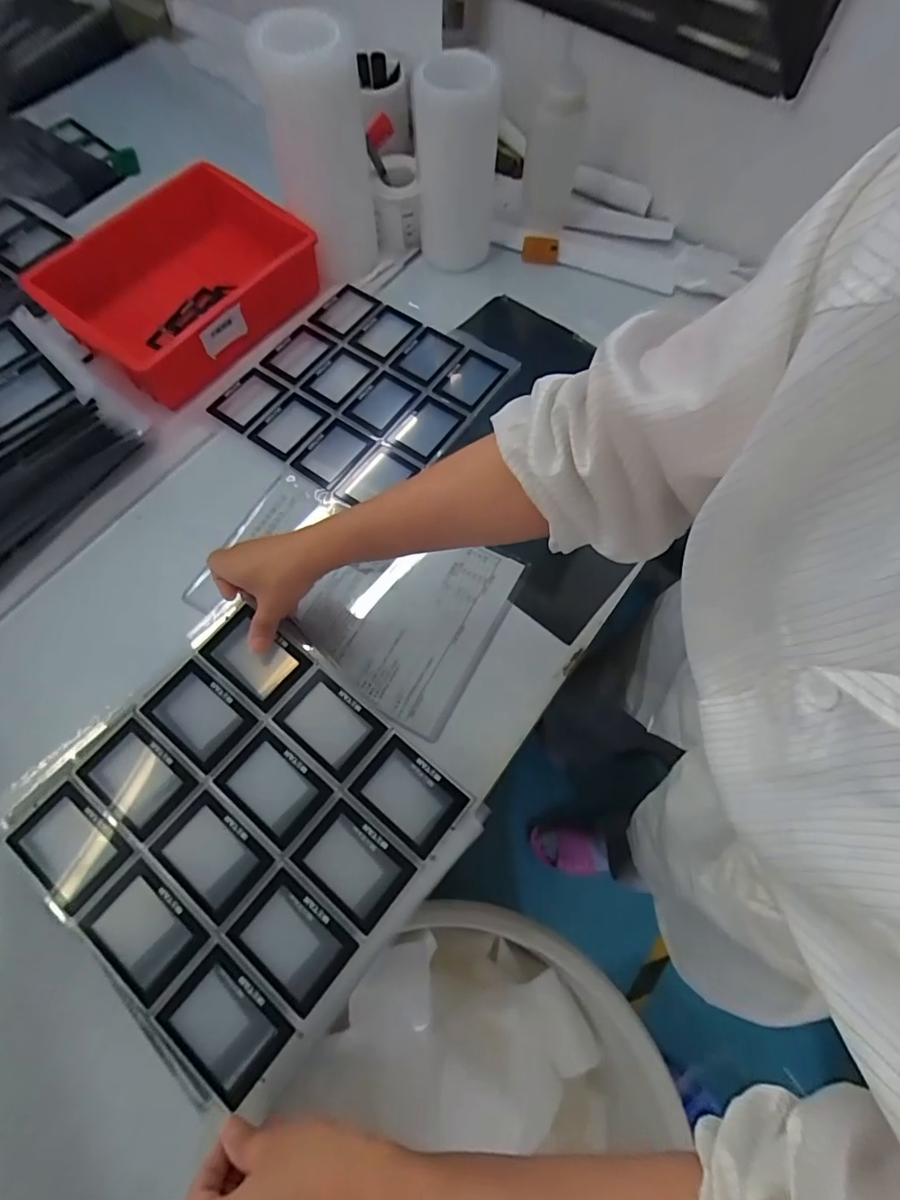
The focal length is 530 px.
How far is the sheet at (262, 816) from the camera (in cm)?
44.0
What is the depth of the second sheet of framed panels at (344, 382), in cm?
66.5
